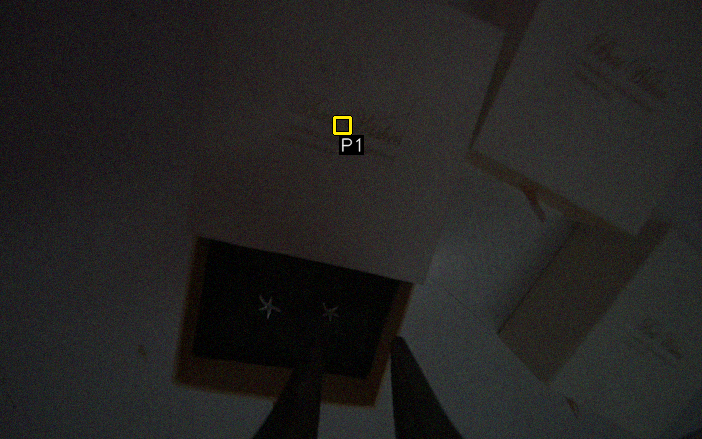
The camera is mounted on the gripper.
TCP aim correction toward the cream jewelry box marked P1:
0.3 centimetres left and 7.6 centimetres up
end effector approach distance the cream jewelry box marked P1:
2.7 centimetres
